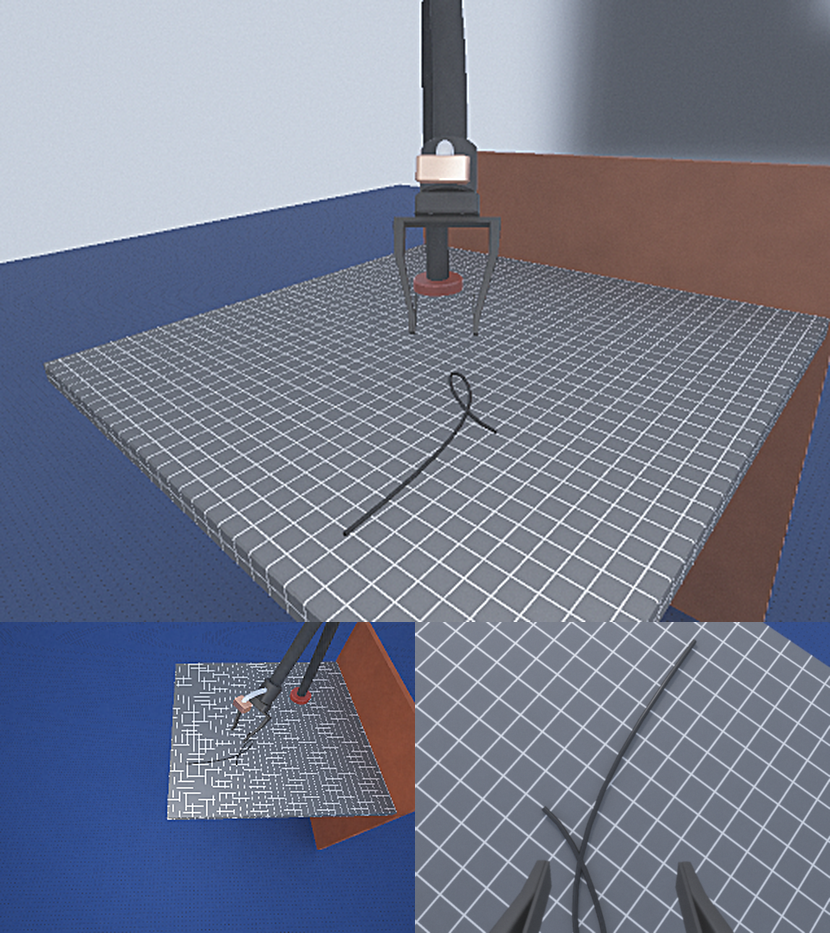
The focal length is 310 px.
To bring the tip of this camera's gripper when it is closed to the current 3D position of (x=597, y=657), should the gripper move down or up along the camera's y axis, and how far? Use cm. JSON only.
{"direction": "up", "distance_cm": 15.2}

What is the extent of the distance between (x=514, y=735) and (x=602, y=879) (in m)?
0.14

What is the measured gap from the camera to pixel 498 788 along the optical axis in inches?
9.80

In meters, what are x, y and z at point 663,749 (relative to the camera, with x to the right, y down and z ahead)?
(0.034, -0.024, 0.262)

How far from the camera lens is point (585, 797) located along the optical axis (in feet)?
0.82

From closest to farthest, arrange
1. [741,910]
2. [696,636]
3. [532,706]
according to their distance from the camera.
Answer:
1. [741,910]
2. [532,706]
3. [696,636]

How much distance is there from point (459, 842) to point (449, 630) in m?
0.18

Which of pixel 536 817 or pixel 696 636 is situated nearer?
pixel 536 817

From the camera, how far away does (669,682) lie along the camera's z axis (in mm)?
274

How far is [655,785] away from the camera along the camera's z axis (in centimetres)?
25.5

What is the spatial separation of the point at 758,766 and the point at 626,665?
0.470 feet

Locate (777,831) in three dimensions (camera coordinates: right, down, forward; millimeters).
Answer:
(125, 43, 252)

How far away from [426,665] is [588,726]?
0.15 metres

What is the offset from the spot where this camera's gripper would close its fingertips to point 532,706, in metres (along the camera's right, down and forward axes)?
(-0.072, -0.106, 0.115)

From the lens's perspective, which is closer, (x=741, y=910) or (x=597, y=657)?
(x=741, y=910)

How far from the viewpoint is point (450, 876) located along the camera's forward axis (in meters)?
0.23

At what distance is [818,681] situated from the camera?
28.1 cm

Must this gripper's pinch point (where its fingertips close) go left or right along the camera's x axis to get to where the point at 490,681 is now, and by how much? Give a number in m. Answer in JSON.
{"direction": "left", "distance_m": 0.109}

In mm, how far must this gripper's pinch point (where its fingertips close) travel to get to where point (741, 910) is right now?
142

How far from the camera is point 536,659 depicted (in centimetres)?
27.3

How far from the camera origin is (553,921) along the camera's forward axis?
9.10 inches

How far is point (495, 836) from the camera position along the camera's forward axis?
0.24m

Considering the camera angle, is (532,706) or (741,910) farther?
(532,706)

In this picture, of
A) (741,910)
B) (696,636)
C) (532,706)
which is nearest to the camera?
(741,910)

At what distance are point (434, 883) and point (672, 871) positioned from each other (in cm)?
17.9

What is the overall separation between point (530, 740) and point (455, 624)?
128 mm

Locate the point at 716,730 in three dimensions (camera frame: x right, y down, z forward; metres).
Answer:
(0.080, -0.040, 0.267)
